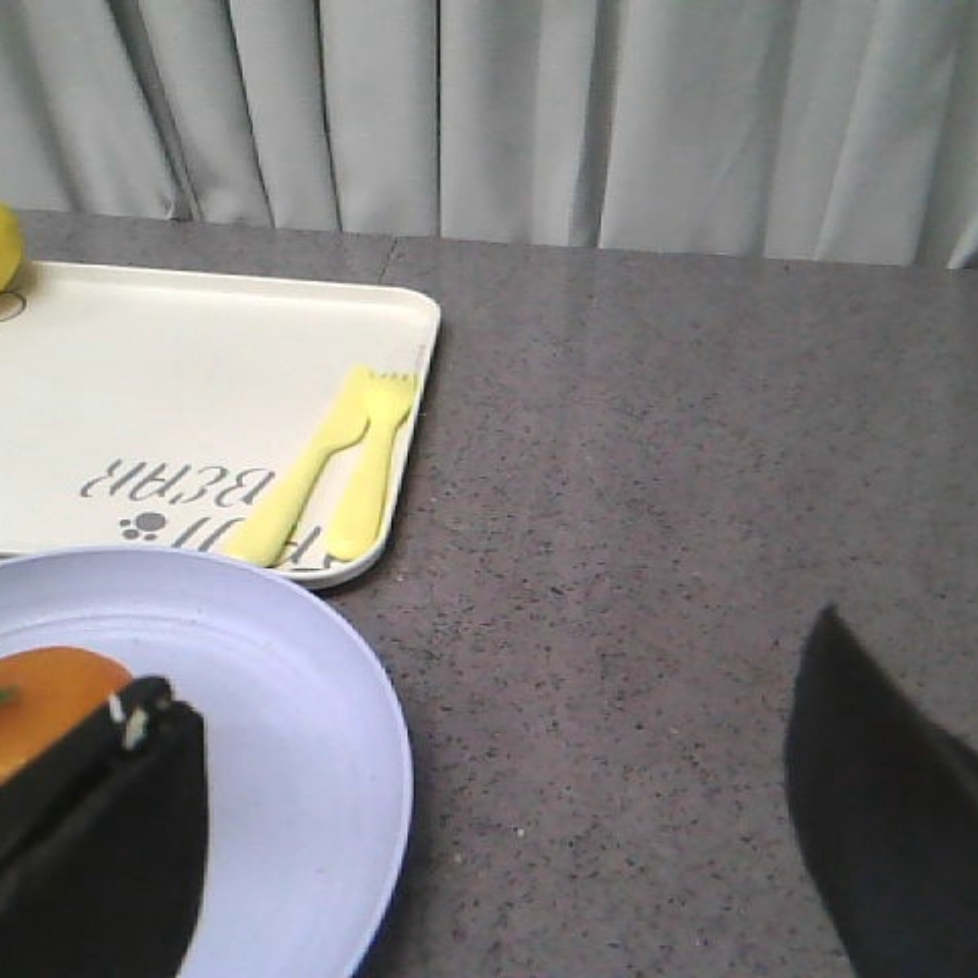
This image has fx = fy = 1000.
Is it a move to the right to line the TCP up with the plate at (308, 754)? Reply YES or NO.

NO

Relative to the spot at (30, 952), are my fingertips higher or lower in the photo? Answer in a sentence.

In the photo, the fingertips appear higher than the spot at (30, 952).

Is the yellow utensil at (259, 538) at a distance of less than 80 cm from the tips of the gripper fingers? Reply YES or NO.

YES

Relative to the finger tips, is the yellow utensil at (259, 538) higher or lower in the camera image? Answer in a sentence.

The yellow utensil at (259, 538) is higher in the camera image.

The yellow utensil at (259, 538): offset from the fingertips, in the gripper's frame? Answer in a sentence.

The TCP reaches the yellow utensil at (259, 538) after a tool-frame translation of 9.4 cm left, 10.7 cm down and 28.9 cm forward.

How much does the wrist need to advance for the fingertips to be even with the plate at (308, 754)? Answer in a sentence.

The gripper's remaining advance to be level with the plate at (308, 754) is 18.4 cm.

